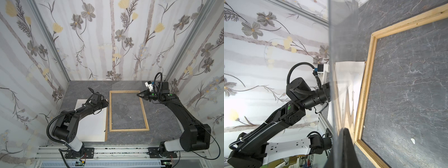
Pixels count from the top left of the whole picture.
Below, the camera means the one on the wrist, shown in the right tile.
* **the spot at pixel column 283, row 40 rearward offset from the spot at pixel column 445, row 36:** 50 centimetres.
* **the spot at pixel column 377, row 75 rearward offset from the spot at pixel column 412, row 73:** 11 centimetres.
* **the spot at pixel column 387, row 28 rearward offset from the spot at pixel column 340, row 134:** 22 centimetres.
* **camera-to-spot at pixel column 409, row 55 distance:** 26 centimetres.
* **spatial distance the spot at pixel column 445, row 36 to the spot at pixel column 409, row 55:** 8 centimetres.
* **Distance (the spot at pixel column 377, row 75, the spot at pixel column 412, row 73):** 12 centimetres.
